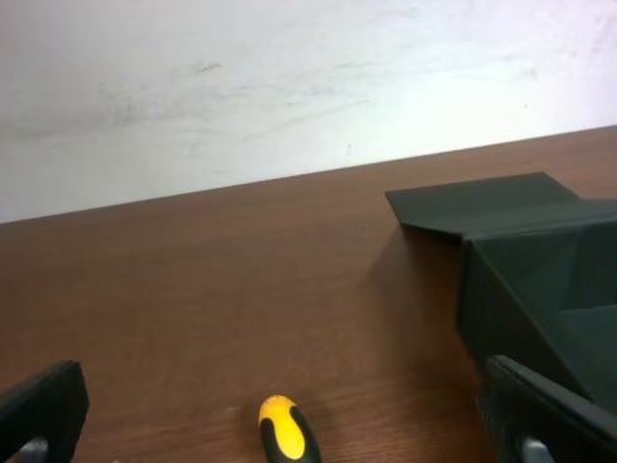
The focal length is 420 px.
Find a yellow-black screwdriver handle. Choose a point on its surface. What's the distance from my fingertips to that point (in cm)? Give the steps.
Where the fingertips would meet: pixel (281, 380), depth: about 9.5 cm
Yellow-black screwdriver handle: pixel (288, 439), depth: about 23.4 cm
Ahead = object depth - fingertip depth = 23.4 - 9.5 = 13.9 cm
Right of the fingertips: about 0.3 cm
Down from the fingertips: about 8.3 cm
Straight-line distance = sqrt(ahead^2 + right^2 + down^2) = sqrt(13.9^2 + 0.3^2 + 8.3^2) = 16.2 cm
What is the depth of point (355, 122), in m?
0.60
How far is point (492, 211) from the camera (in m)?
0.47
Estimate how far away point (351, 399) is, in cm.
28.6
